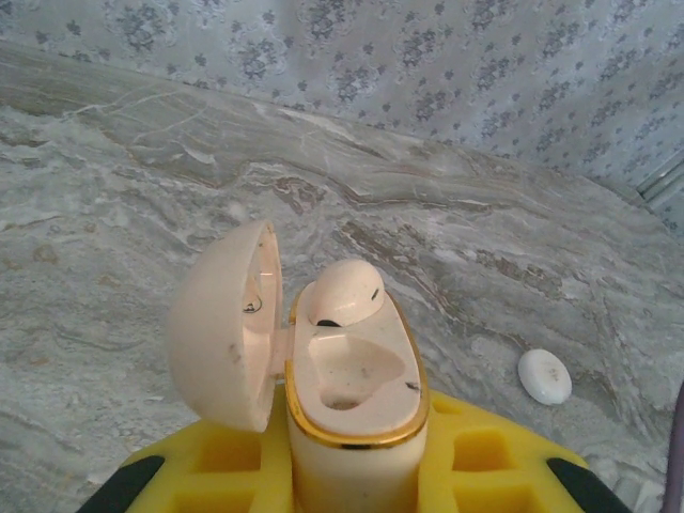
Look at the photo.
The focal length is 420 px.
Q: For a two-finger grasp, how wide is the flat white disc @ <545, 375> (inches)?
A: 2.0in
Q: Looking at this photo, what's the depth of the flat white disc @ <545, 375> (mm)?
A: 361mm
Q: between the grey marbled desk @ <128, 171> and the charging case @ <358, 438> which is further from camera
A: The grey marbled desk
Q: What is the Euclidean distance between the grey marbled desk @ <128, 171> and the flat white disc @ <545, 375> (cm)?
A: 39.0cm
